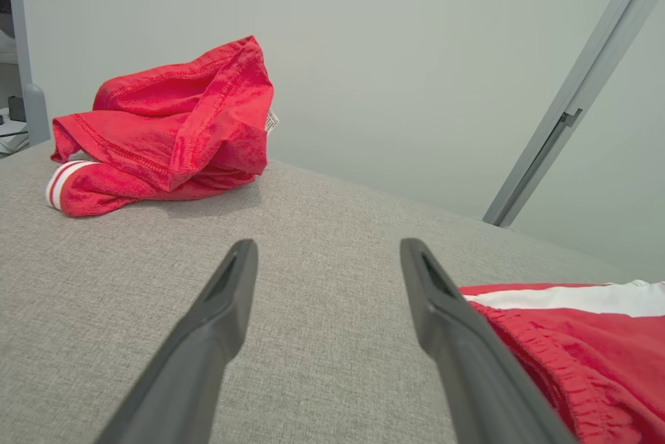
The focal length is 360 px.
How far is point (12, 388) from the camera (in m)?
0.155
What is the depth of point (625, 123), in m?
0.633
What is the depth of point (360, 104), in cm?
66.0
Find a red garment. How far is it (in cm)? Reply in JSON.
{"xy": [172, 128], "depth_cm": 27.8}
